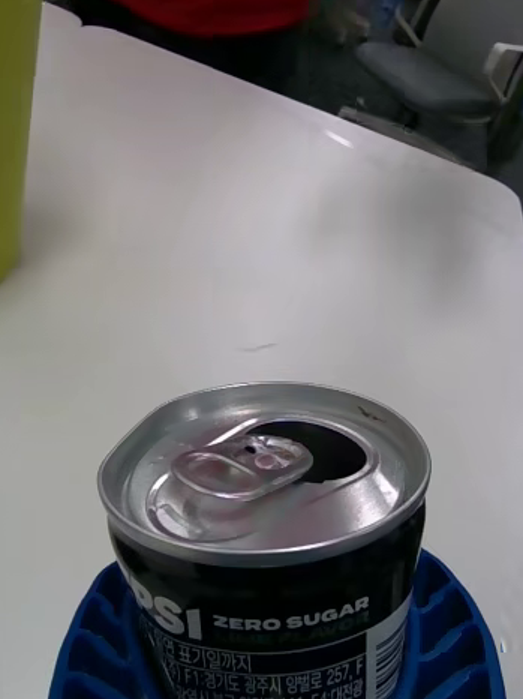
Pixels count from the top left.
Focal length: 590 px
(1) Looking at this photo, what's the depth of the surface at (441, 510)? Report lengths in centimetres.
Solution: 36.7 cm
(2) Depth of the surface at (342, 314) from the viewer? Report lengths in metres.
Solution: 0.483 m
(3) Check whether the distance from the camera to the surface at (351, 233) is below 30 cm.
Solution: no
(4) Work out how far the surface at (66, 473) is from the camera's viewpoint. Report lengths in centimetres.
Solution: 32.0 cm
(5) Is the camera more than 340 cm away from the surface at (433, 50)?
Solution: no
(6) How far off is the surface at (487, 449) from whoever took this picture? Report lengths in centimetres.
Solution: 41.7 cm
